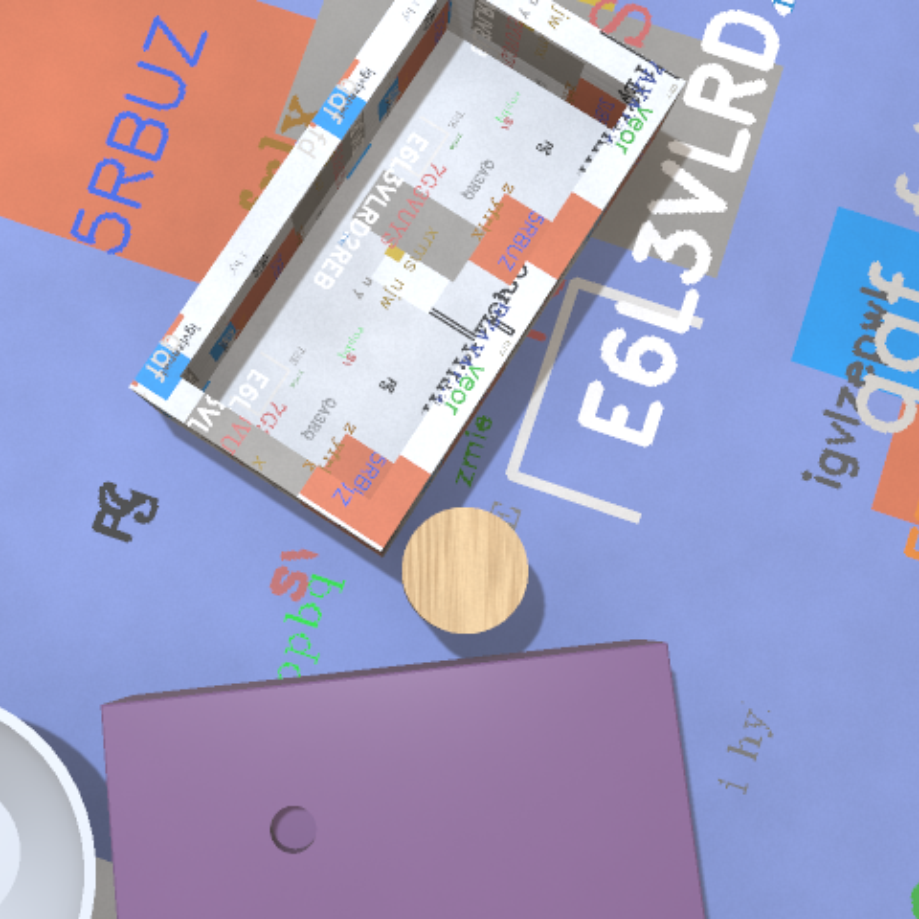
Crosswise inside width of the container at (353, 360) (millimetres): 53
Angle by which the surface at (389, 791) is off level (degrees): 0
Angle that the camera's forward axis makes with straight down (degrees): 8
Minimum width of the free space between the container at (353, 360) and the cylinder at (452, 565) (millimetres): 4
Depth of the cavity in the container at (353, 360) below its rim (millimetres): 25
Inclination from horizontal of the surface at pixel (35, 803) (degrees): 46
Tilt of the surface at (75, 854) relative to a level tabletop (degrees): 54
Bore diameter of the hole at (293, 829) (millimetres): 10
